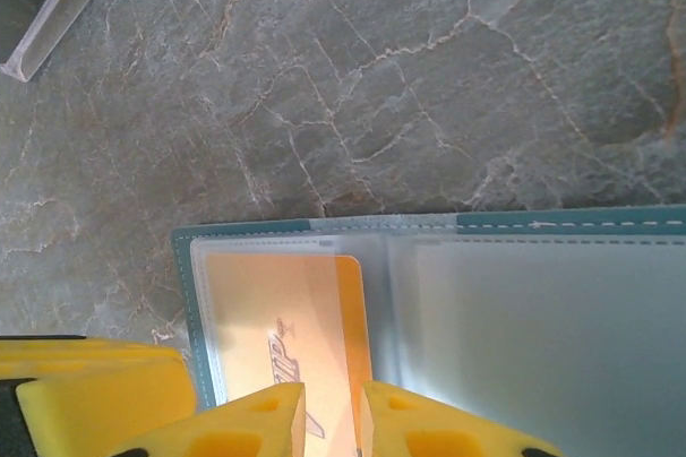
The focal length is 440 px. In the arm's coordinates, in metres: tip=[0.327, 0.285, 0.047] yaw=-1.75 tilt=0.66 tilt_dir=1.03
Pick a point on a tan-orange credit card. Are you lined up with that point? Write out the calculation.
Tan-orange credit card: at (288, 322)
Where the gripper would land if it went straight down: (390, 354)
Gap right in the image ≈ -0.032 m
Gap up in the image ≈ 0.001 m
Image right, in the arm's axes = (cos(yaw), sin(yaw)) = (cos(-1.75), sin(-1.75)) = (-0.178, -0.984)
Image up, in the arm's axes = (-sin(yaw), cos(yaw)) = (0.984, -0.178)
Move = gap right × image right + gap up × image up = -0.032 × (-0.178, -0.984) + 0.001 × (0.984, -0.178) = (0.007, 0.031) m
Target = tip + move = (0.327, 0.285) + (0.007, 0.031) = (0.334, 0.316) m
Distance to move = √(0.007² + 0.031²) = 0.032 m
Lined up (within 0.02 m)? 0.032 ≥ 0.02, so no
